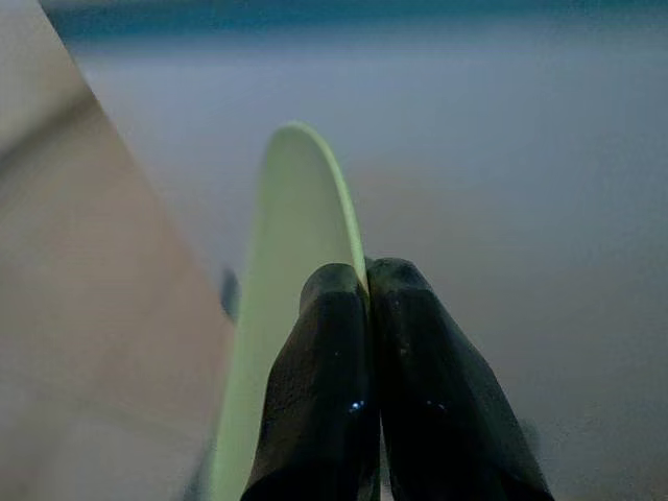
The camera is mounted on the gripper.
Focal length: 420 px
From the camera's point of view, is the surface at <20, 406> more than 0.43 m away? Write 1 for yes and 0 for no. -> 1
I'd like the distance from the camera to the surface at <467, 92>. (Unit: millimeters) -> Somewhere near 237 mm.
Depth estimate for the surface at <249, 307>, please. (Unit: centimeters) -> That's 24.7 cm.
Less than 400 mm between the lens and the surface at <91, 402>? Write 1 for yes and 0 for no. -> 0
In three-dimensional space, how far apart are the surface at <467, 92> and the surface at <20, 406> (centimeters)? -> Close to 104.8 cm.
